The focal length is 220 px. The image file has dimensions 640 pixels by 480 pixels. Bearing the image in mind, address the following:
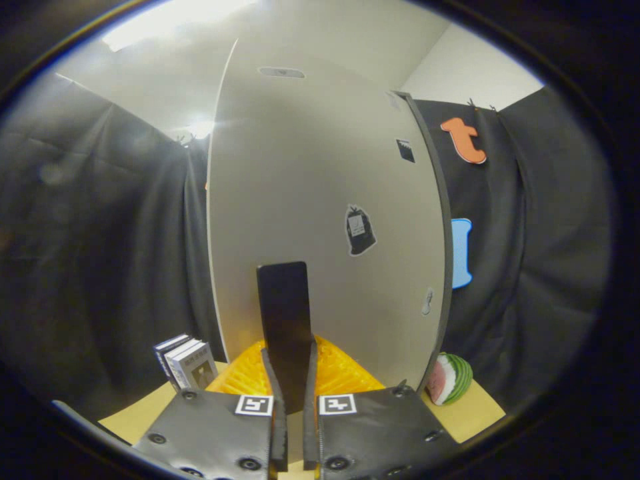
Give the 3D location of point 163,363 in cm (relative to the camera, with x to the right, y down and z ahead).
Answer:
(-47.0, 43.3, 43.3)

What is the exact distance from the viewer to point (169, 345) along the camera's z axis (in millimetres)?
493

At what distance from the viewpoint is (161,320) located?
704 mm

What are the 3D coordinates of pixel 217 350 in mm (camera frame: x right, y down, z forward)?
(-476, 601, 827)

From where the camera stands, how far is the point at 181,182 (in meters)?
0.87

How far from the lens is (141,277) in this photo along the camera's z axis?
654mm

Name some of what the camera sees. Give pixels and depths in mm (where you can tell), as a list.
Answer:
- shoe cabinet door [326, 200]
- flat black handle [283, 300]: 114 mm
- tan tabletop [133, 417]
- watermelon-slice toy [449, 379]

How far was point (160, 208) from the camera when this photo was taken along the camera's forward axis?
0.76m

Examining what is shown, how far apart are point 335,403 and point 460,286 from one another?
0.92 metres

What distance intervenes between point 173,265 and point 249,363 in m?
0.94

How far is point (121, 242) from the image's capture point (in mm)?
572

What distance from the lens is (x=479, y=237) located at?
0.73m

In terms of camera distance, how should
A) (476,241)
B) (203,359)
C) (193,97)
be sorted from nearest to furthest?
(203,359), (476,241), (193,97)

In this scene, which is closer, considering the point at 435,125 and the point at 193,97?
the point at 435,125

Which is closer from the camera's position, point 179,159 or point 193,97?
point 179,159

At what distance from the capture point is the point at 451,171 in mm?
759

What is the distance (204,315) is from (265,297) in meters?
0.96

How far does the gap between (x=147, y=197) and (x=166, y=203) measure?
0.11 metres
